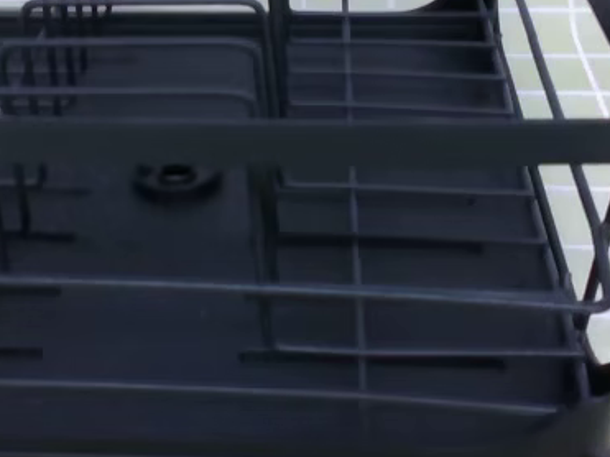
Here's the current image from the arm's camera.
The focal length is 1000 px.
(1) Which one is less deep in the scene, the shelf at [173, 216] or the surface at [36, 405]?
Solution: The surface at [36, 405]
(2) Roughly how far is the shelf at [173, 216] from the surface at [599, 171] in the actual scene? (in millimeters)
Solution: 181 millimeters
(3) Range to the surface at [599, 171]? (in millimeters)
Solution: 433 millimeters
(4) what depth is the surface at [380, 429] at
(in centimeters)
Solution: 29.8 centimeters
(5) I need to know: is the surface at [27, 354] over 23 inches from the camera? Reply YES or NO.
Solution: NO
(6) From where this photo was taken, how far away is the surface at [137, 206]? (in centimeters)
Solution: 38.9 centimeters
